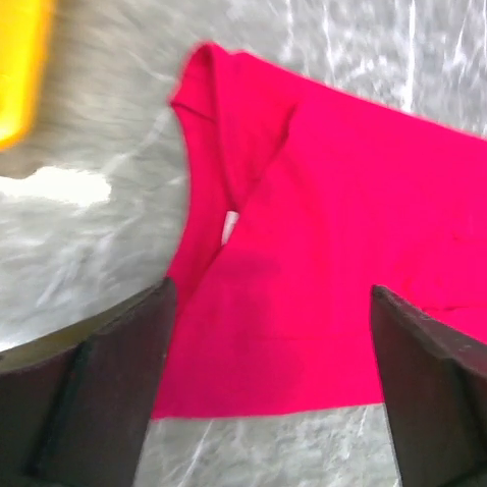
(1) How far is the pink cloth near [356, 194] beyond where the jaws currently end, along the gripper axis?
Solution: 156 mm.
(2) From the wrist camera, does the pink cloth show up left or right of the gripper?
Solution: Right.
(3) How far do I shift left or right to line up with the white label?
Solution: Left by 35 mm.
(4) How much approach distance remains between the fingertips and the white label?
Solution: 111 mm.
